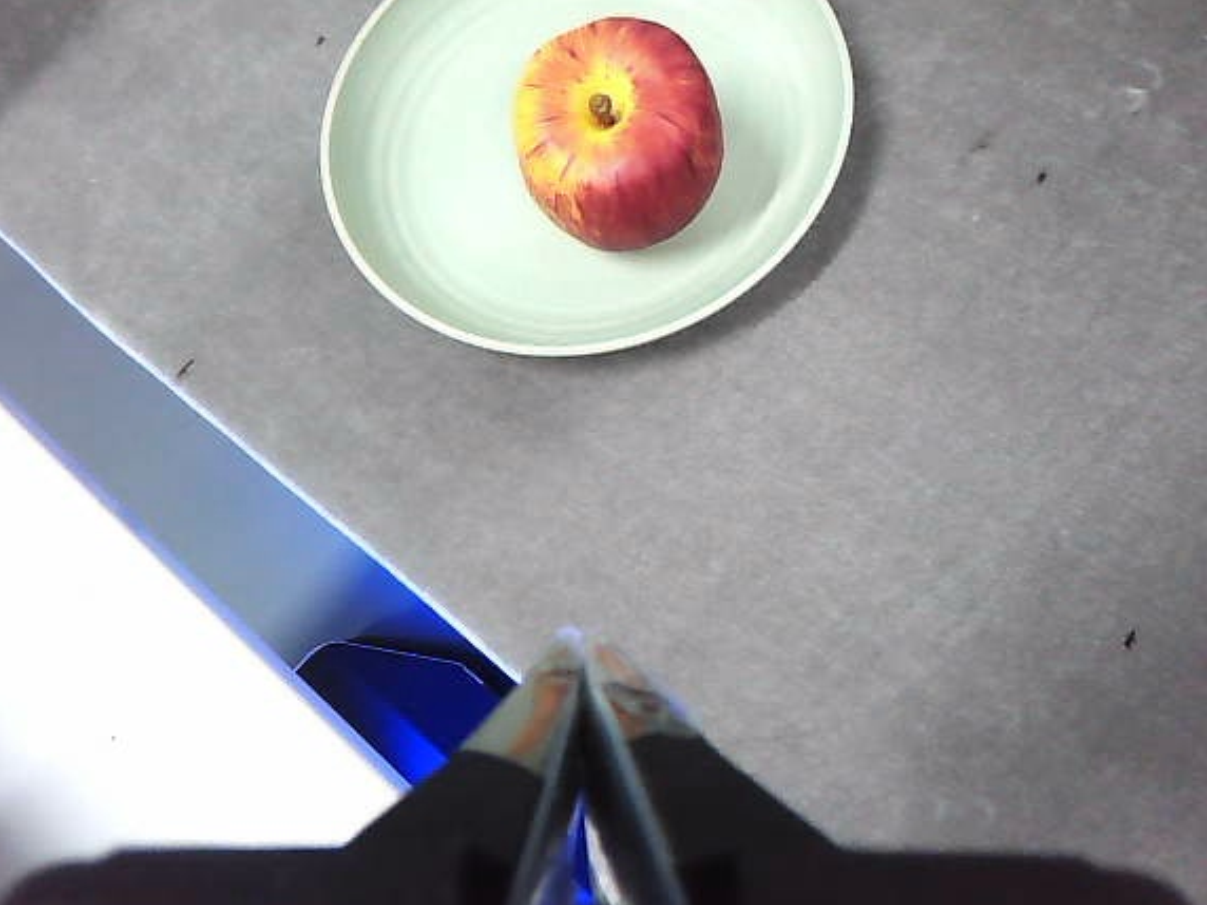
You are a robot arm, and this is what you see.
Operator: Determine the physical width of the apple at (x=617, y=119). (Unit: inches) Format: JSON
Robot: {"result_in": 2.6}
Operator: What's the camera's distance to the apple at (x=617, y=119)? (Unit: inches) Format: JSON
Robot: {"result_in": 12.0}
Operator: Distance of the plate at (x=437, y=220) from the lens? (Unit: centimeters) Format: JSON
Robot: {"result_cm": 37.6}
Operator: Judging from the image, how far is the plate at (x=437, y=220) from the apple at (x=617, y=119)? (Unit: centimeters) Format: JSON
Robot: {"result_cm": 10.0}
